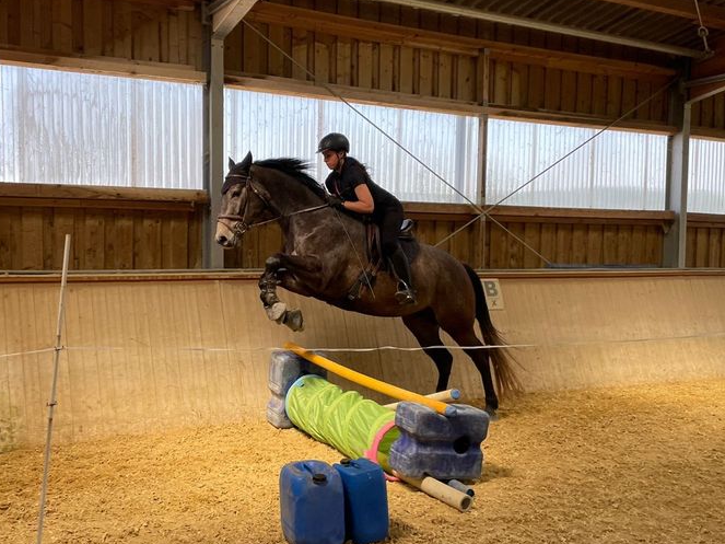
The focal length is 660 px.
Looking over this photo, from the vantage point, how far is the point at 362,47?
8527mm

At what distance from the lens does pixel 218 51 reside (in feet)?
24.0

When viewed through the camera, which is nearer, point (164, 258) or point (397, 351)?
point (397, 351)

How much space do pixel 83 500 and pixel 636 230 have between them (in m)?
9.84

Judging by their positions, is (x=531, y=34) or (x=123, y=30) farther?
(x=531, y=34)

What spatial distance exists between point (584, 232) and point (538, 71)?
2523mm

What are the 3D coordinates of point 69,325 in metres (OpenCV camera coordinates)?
(-2.02, 0.37, 4.39)

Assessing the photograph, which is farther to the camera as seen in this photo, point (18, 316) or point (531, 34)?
point (531, 34)

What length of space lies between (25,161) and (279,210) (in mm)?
3522

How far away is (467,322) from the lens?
5557 millimetres

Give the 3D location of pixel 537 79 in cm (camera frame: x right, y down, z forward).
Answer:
(253, -280, 1001)

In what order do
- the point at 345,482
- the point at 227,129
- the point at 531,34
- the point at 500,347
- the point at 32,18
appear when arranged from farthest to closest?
1. the point at 531,34
2. the point at 227,129
3. the point at 32,18
4. the point at 500,347
5. the point at 345,482

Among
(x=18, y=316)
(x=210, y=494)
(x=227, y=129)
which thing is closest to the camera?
(x=210, y=494)

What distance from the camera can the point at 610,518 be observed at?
10.8 ft

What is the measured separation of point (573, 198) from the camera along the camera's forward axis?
34.2 feet

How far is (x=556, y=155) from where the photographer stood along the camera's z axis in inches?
404

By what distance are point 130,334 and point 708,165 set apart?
10565mm

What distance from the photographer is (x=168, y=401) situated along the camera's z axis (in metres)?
4.58

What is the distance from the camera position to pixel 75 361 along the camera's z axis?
431 centimetres

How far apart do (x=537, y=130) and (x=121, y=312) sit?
7.36 m

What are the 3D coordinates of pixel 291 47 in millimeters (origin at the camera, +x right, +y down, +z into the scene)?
(-872, -2705, 8028)

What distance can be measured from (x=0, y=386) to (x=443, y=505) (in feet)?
9.30

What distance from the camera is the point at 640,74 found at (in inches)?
431
